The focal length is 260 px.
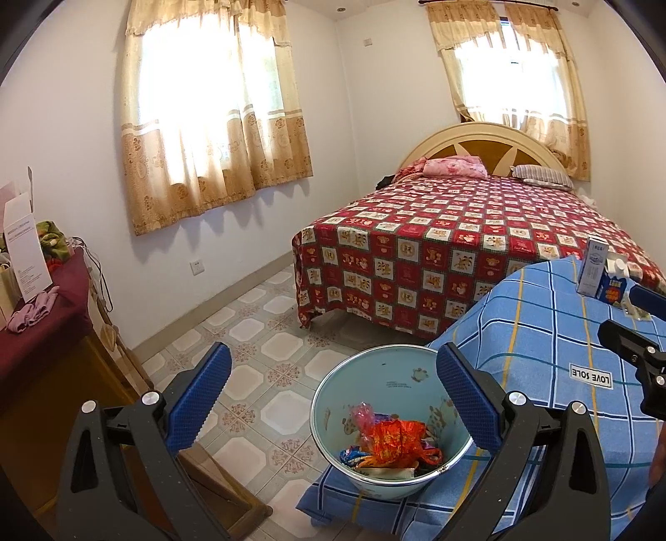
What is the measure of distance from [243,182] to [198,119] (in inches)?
21.36

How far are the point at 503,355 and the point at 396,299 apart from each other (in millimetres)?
693

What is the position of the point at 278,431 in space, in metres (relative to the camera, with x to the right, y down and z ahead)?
(-0.212, 0.606, 0.838)

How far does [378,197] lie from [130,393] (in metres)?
1.48

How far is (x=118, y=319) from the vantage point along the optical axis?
41.92 inches

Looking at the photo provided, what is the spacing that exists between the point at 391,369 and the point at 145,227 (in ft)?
4.44

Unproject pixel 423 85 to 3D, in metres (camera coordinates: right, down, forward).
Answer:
(0.965, -2.001, 2.070)

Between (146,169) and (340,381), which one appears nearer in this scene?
(340,381)

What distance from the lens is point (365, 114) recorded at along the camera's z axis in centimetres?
258.3

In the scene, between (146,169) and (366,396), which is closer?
(366,396)

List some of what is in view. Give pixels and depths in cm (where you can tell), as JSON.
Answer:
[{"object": "blue checked tablecloth", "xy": [541, 333], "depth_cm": 31.0}, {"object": "red patterned cover", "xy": [458, 241], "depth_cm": 74.9}, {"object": "pale blue bin", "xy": [386, 374], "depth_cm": 39.9}, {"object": "wooden cabinet", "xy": [52, 409]}]

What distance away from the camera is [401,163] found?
263.3 centimetres

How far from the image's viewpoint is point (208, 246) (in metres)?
1.55

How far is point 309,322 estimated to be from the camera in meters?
1.36

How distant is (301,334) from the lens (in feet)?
4.47

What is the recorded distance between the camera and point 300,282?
122.6 cm

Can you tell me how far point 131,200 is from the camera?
1005 millimetres

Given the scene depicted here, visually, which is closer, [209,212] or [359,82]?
[209,212]
